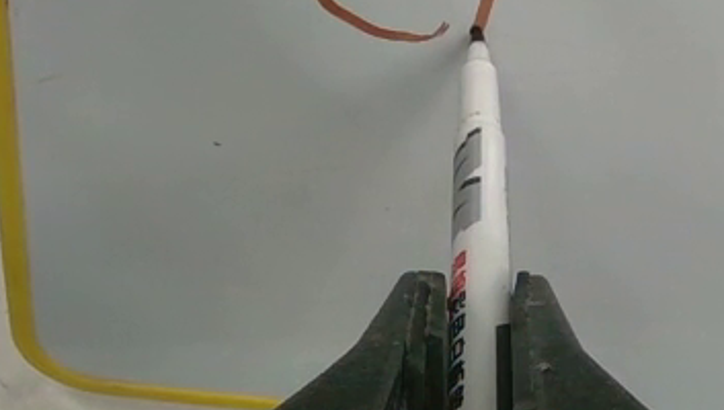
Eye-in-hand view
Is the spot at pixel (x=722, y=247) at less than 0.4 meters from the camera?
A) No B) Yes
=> B
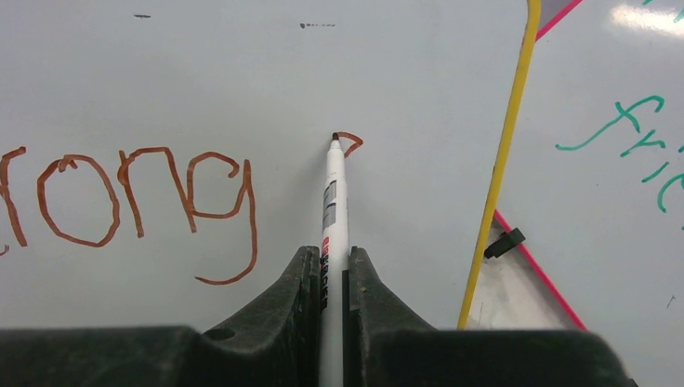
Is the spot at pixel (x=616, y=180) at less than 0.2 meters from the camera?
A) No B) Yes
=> A
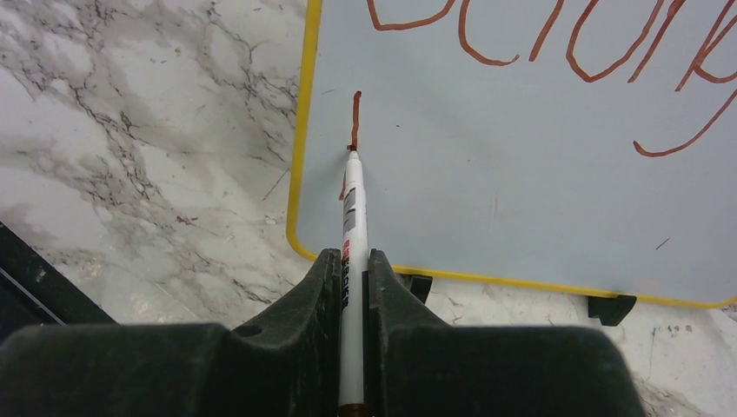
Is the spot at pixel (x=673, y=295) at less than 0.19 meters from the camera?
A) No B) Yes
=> A
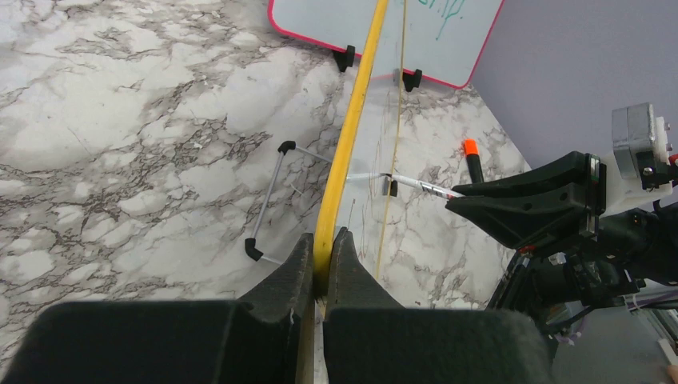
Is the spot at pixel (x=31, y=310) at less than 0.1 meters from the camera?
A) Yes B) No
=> B
